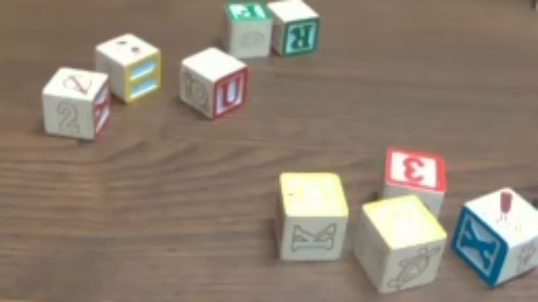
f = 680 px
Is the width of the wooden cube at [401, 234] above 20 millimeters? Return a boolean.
true
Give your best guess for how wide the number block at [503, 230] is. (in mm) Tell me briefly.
I'd say 43 millimeters.
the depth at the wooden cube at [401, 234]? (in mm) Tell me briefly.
The camera is 306 millimeters from the wooden cube at [401, 234].
